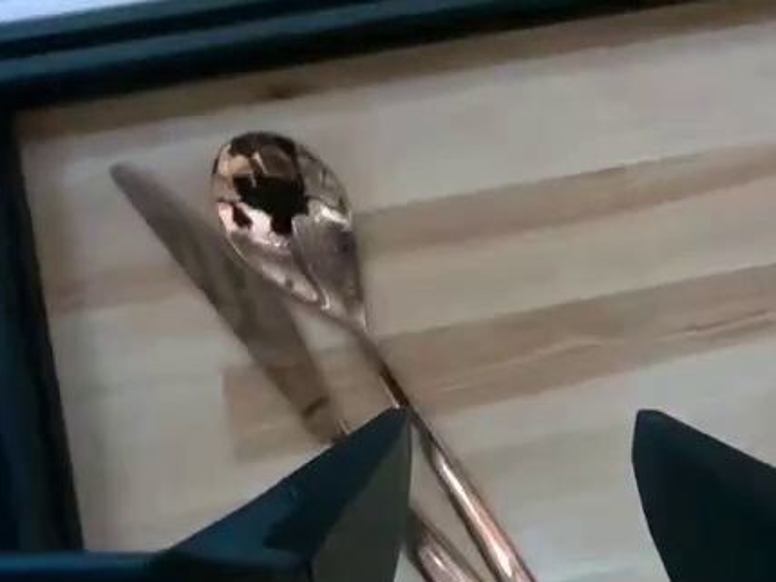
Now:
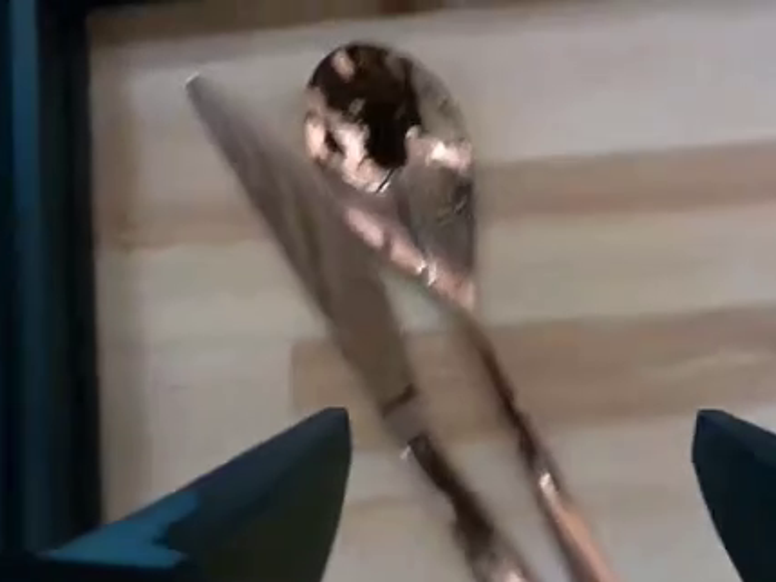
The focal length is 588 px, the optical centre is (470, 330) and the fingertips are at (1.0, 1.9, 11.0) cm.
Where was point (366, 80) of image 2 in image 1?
[260, 162]
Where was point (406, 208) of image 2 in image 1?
[300, 255]
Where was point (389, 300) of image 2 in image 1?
[300, 330]
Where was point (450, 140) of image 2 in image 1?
[330, 201]
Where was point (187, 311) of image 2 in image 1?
[133, 357]
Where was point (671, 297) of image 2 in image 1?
[522, 300]
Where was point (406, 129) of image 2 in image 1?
[296, 197]
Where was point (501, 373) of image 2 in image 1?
[393, 375]
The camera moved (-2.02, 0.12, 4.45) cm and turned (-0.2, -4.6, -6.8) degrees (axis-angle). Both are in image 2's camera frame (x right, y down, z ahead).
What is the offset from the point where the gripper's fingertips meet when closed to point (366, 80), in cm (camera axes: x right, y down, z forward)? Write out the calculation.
Same point in image 1: (260, 162)
Lens distortion: small
Without the rotation = (260, 162) rotated by (0.2, 4.6, 6.8) degrees = (332, 143)
Shift in y = 143 − 80 = 63 px
Pixels from centre = 143 − 330 = -187 px
Depth = (focal length × move down − pixels from centre × move ahead) / shift = (588 × 0.12 − (-187) × 4.45) / 63 = (70.56 − (-832.15)) / 63 = 902.71 / 63 = 14.3 cm
Right of the camera = (x − centre x) × depth / focal length = (366 − 470) × 14.3 / 588 = -2.5 cm
Down from the camera = (y − centre y) × depth / focal length = (80 − 330) × 14.3 / 588 = -6.1 cm
Offset = (right, down, depth) − fingertips = (-2.5, -6.1, 14.3) − (1.0, 1.9, 11.0) = (-3.5, -8.0, 3.3) cm
Between the fingers? no
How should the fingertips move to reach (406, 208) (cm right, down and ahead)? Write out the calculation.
Same point in image 1: (300, 255)
Lens distortion: small
Without the rotation = (300, 255) rotated by (0.2, 4.6, 6.8) degrees = (360, 238)
Shift in x = 360 − 406 = -46 px
Pixels from centre = 360 − 470 = -110 px
Depth = (focal length × move right − pixels from centre × move ahead) / shift = (588 × (-2.02) − (-110) × 4.45) / (-46) = (-1187.76 − (-489.5)) / (-46) = -698.26 / (-46) = 15.2 cm
Right of the camera = (x − centre x) × depth / focal length = (406 − 470) × 15.2 / 588 = -1.7 cm
Down from the camera = (y − centre y) × depth / focal length = (208 − 330) × 15.2 / 588 = -3.2 cm
Offset = (right, down, depth) − fingertips = (-1.7, -3.2, 15.2) − (1.0, 1.9, 11.0) = (-2.7, -5.1, 4.2) cm
Between the fingers? no
